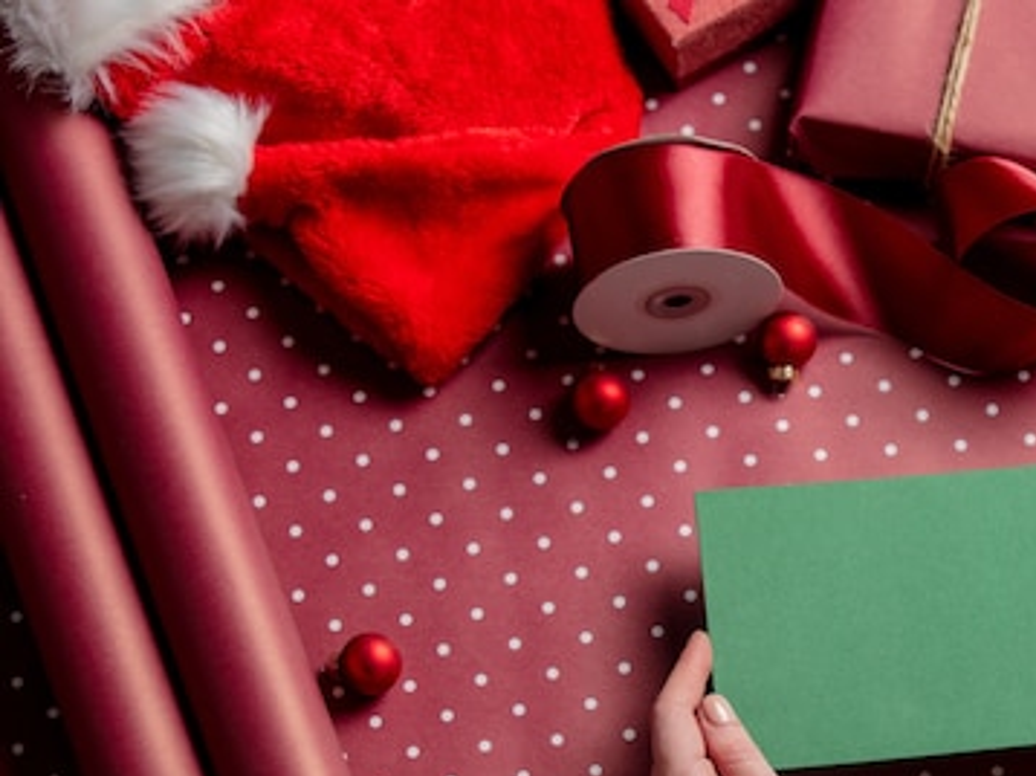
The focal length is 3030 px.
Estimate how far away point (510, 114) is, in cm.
132.8
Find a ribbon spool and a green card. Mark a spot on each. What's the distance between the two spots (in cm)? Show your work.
Ribbon spool: at (658, 276), depth: about 128.5 cm
Green card: at (924, 612), depth: about 127.5 cm
Difference across the image: about 18.1 cm
Depth difference = 128.5 - 127.5 = 1.0 cm
Total distance = sqrt(difference across the image^2 + depth difference^2) = sqrt(18.1^2 + 1.0^2) = 18.1 cm
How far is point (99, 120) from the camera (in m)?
1.287
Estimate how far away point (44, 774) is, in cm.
127.7
